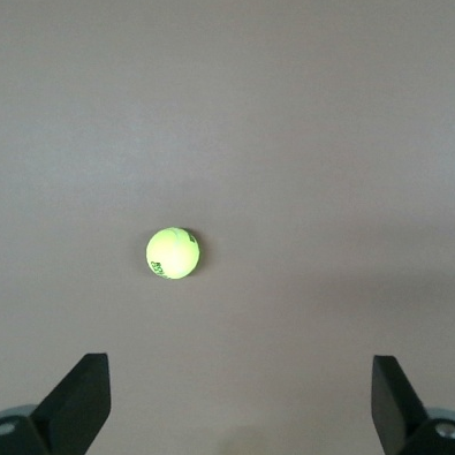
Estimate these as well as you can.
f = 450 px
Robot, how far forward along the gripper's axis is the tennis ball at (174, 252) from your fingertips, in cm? 40.2 cm.
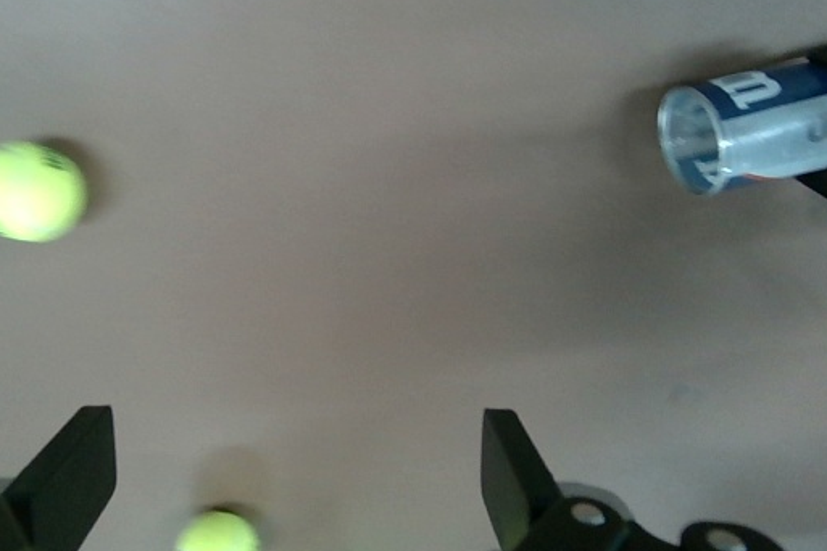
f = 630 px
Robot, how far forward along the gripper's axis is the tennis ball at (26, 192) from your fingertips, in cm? 24.5 cm.
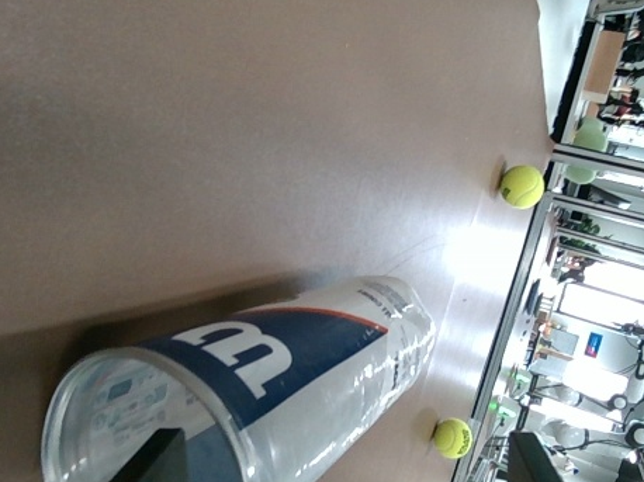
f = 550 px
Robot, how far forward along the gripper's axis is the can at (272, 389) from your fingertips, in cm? 1.6 cm.
